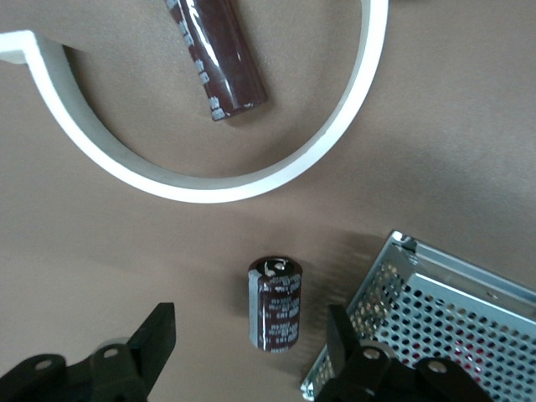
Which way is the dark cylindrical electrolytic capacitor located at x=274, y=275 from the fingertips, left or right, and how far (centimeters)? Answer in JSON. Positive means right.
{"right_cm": 1.2}

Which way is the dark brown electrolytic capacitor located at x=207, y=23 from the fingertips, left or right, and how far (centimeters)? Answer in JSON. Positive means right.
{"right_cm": -1.6}

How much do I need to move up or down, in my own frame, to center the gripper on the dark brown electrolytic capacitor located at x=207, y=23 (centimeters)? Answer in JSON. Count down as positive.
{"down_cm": -14.1}

